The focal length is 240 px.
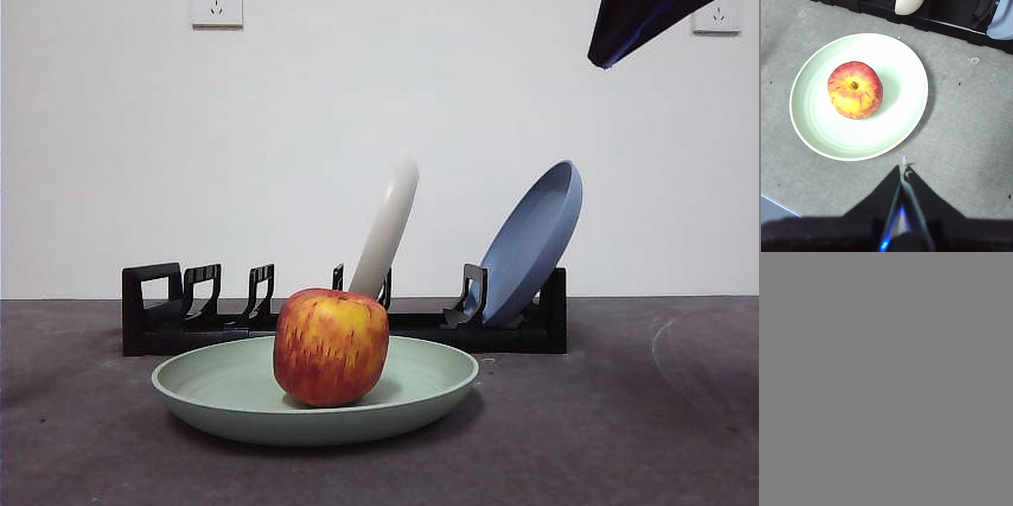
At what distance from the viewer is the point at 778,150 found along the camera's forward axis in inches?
14.26

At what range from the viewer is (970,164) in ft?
0.998

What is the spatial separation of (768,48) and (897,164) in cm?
30.7

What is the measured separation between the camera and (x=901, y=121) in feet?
1.125

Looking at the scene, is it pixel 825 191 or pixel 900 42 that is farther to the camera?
pixel 900 42

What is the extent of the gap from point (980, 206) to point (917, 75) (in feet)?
0.636

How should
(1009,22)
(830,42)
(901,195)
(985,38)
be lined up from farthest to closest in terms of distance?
(830,42)
(985,38)
(1009,22)
(901,195)

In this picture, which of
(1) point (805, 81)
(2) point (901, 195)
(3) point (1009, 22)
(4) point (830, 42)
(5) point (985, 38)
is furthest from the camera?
(4) point (830, 42)

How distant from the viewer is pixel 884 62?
37.8cm

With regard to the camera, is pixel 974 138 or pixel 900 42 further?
pixel 900 42

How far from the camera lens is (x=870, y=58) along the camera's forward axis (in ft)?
1.262

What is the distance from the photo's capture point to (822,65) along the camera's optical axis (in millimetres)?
385

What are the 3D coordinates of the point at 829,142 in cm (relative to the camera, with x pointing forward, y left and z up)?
(34.4, 8.0, -2.3)

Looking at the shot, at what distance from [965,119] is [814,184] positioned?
224 millimetres

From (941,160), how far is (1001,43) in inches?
7.55

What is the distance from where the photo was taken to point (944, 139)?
1.056ft

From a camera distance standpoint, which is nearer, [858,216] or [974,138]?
[858,216]

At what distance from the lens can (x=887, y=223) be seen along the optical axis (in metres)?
0.081

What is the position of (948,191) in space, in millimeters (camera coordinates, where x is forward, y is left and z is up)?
(299, -76, -82)

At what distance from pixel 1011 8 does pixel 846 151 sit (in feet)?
0.994

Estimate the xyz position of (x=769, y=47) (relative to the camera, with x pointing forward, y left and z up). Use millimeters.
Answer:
(433, 202, 135)

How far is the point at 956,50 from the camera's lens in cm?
36.6

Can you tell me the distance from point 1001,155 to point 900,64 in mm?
193
